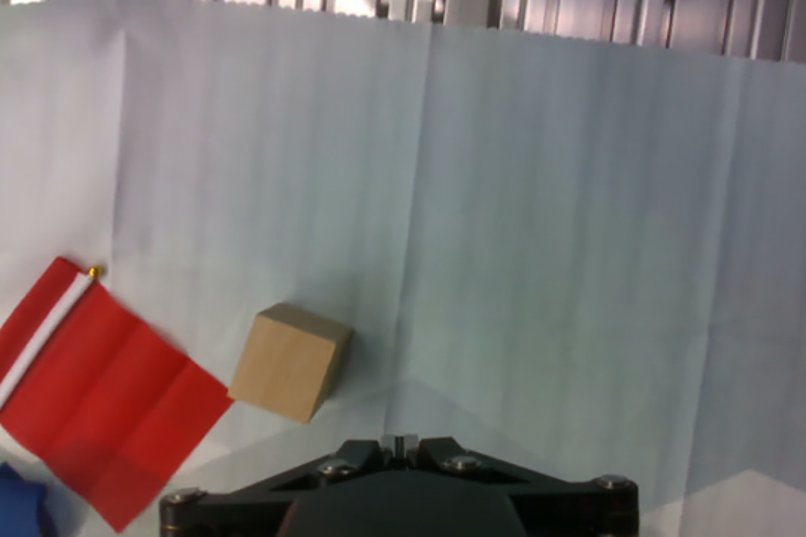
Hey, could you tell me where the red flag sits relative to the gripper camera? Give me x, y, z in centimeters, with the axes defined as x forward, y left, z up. 51.5, 22.4, -10.9
